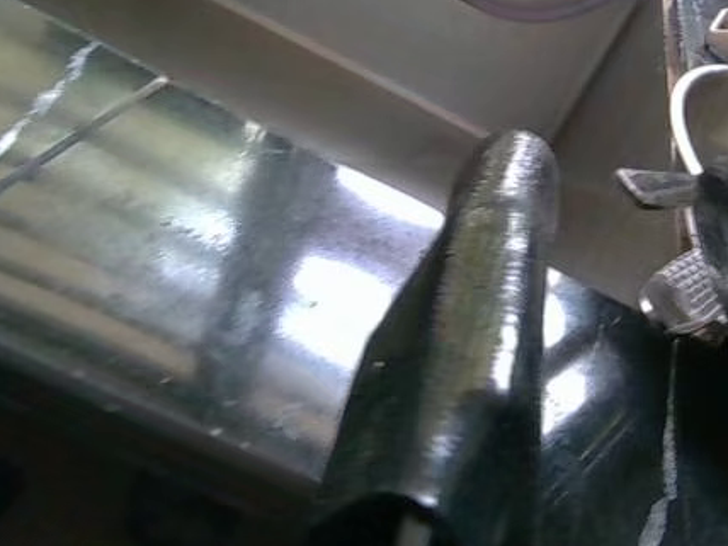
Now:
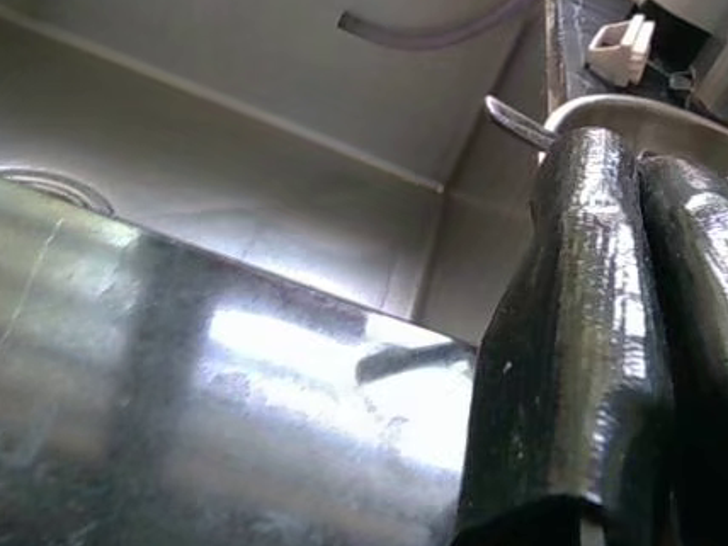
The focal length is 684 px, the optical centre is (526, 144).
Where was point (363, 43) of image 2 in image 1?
[473, 12]
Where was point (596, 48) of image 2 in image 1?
[717, 29]
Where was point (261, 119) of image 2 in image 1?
[369, 80]
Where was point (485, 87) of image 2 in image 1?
[591, 63]
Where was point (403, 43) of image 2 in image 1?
[513, 15]
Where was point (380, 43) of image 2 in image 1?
[490, 13]
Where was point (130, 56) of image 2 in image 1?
[254, 11]
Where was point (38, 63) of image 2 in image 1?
[174, 11]
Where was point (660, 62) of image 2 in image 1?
out of view
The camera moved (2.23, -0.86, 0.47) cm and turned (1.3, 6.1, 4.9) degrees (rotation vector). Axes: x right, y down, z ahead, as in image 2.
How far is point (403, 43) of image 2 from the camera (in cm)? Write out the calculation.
Match in image 1: (513, 15)
Lens distortion: small
Without the rotation = (513, 15) rotated by (-1.3, -6.1, -4.9) degrees = (430, 35)
Disparity in x = 430 - 403 = 27 px
Pixels from centre = 430 - 526 = -96 px
Depth = (focal length × move right - pixels from centre × move ahead) / disparity = (684 × 2.23 - (-96) × 0.47) / 27 = (1525.32 - (-45.12)) / 27 = 1570.44 / 27 = 58.2 cm
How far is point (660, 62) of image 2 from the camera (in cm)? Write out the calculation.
Match in image 1: out of view, so can't triangulate
Depth ≈ 47.1 cm
